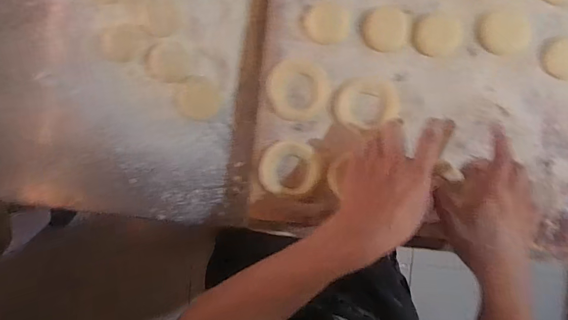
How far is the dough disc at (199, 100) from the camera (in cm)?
50.0
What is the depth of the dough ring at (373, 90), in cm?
45.1
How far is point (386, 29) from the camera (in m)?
0.44
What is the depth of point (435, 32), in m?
0.45
